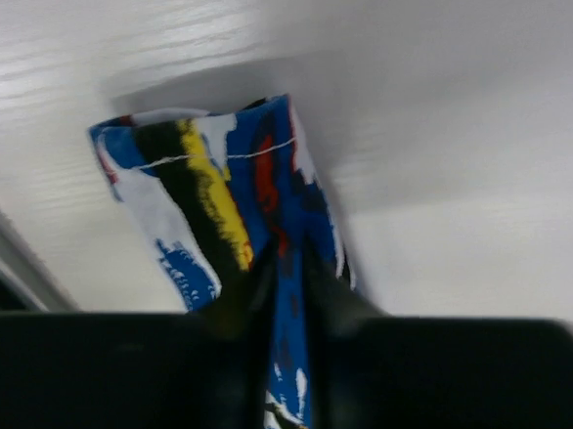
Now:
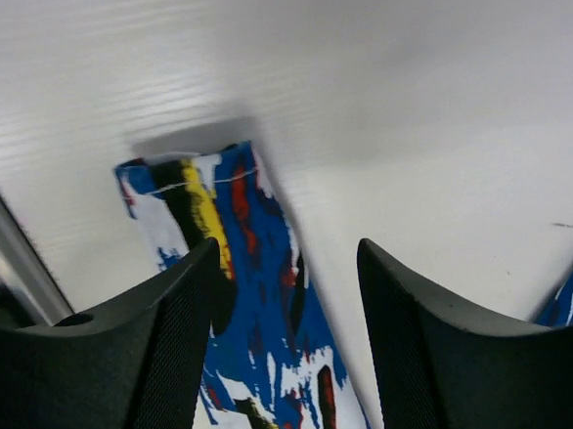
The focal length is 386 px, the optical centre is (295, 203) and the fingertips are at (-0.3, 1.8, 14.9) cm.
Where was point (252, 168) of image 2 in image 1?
[287, 139]
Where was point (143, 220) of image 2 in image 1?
[131, 204]
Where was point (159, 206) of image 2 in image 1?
[152, 187]
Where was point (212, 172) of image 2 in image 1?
[224, 142]
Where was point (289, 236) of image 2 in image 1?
[334, 240]
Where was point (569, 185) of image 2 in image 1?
out of view
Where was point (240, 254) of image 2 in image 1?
[265, 255]
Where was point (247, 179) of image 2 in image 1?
[278, 154]
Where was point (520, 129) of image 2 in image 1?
out of view
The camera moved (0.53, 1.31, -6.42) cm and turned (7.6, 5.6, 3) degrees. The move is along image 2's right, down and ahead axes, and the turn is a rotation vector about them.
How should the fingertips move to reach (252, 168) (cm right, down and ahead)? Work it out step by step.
Match in image 1: (287, 139)
Lens distortion: small
Without the rotation = (287, 139) rotated by (-7.6, -5.6, -3) degrees = (247, 192)
Shift in y = 192 - 168 = 24 px
Pixels from centre = 192 - 203 = -11 px
Depth = (focal length * move down - pixels from centre * move ahead) / shift = (386 * 1.31 - (-11) * (-6.42)) / 24 = (505.66 - 70.62) / 24 = 435.04 / 24 = 18.1 cm
Right of the camera = (x - centre x) * depth / focal length = (252 - 295) * 18.1 / 386 = -2.0 cm
Down from the camera = (y - centre y) * depth / focal length = (168 - 203) * 18.1 / 386 = -1.6 cm
From the fingertips = (right, down, depth) - fingertips = (-2.0, -1.6, 18.1) - (-0.3, 1.8, 14.9) = (-1.7, -3.4, 3.2) cm
Between the fingers? no
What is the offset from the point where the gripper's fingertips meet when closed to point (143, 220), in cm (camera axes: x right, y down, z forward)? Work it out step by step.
Match in image 1: (131, 204)
Lens distortion: small
Without the rotation = (131, 204) rotated by (-7.6, -5.6, -3) degrees = (84, 267)
Shift in x = 84 - 143 = -59 px
Pixels from centre = 84 - 295 = -211 px
Depth = (focal length * move right - pixels from centre * move ahead) / shift = (386 * 0.53 - (-211) * (-6.42)) / (-59) = (204.58 - 1354.62) / (-59) = -1150.04 / (-59) = 19.5 cm
Right of the camera = (x - centre x) * depth / focal length = (143 - 295) * 19.5 / 386 = -7.7 cm
Down from the camera = (y - centre y) * depth / focal length = (220 - 203) * 19.5 / 386 = 0.9 cm
From the fingertips = (right, down, depth) - fingertips = (-7.7, 0.9, 19.5) - (-0.3, 1.8, 14.9) = (-7.4, -0.9, 4.6) cm
Between the fingers? no
